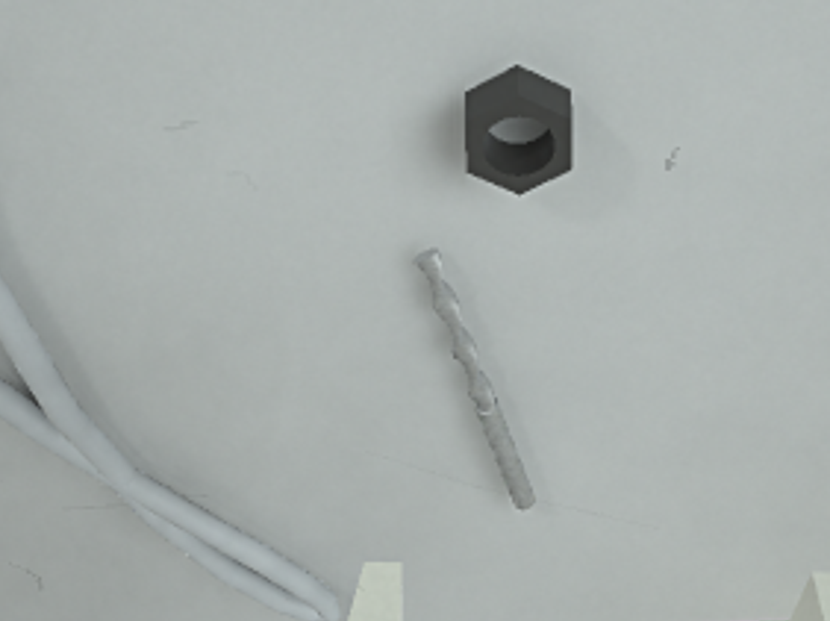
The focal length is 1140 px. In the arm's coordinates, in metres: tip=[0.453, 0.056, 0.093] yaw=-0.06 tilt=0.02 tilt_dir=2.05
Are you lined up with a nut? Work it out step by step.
Nut: pixel (519, 157)
Where the gripper would land: (566, 173)
Gap right in the image ~ -0.008 m
Gap up in the image ~ 0.006 m
Image right, in the arm's axes = (cos(yaw), sin(yaw)) = (cos(-0.06), sin(-0.06)) = (0.998, -0.060)
Image up, in the arm's axes = (-sin(yaw), cos(yaw)) = (0.060, 0.998)
Move = gap right * image right + gap up * image up = -0.008 * (0.998, -0.060) + 0.006 * (0.060, 0.998) = (-0.008, 0.006) m
Target = tip + move = (0.453, 0.056) + (-0.008, 0.006) = (0.445, 0.062) m
Distance to move = sqrt((-0.008)**2 + 0.006**2) = 0.010 m
Lined up (within 0.02 m)? 0.010 < 0.02, so yes
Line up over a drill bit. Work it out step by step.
Drill bit: pixel (478, 381)
Where the gripper would land: (566, 173)
Gap right in the image ~ -0.012 m
Gap up in the image ~ -0.047 m
Image right, in the arm's axes = (cos(yaw), sin(yaw)) = (cos(-0.06), sin(-0.06)) = (0.998, -0.060)
Image up, in the arm's axes = (-sin(yaw), cos(yaw)) = (0.060, 0.998)
Move = gap right * image right + gap up * image up = -0.012 * (0.998, -0.060) + (-0.047) * (0.060, 0.998) = (-0.015, -0.046) m
Target = tip + move = (0.453, 0.056) + (-0.015, -0.046) = (0.438, 0.010) m
Distance to move = sqrt((-0.015)**2 + (-0.046)**2) = 0.048 m
Lined up to begin with (within 0.02 m)? 0.048 >= 0.02, so no
